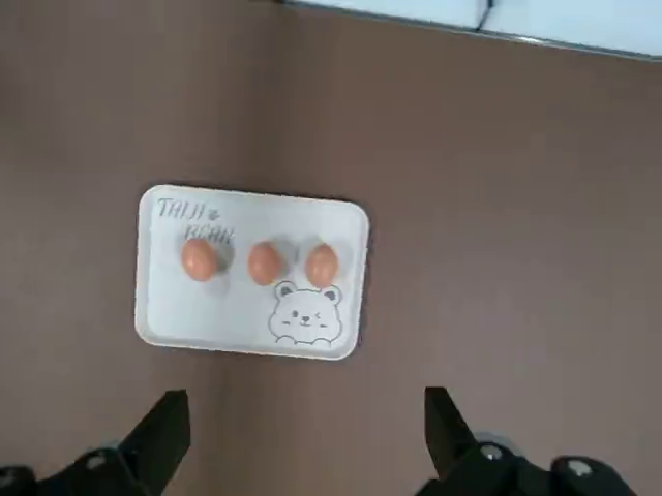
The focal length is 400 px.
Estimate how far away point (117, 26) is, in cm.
52.4
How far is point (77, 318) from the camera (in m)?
0.561
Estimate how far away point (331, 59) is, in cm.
53.3
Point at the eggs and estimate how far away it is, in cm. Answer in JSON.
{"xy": [265, 262], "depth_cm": 52.4}
